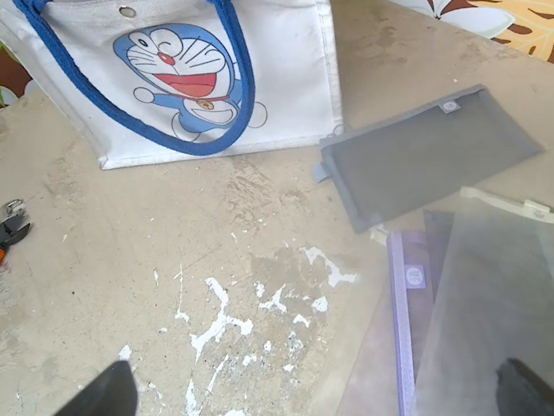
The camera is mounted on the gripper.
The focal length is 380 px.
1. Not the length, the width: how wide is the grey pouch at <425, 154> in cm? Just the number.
11.4
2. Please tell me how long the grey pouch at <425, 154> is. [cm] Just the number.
23.0
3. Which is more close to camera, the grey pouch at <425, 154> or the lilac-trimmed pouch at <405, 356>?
lilac-trimmed pouch
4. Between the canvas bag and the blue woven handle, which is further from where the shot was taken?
canvas bag
